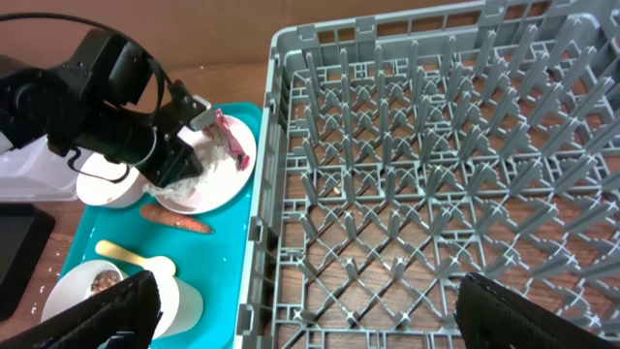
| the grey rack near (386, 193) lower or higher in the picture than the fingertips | higher |
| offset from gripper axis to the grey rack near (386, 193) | 4 inches right; 5 inches down |
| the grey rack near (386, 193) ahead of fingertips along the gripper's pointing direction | 12 inches |
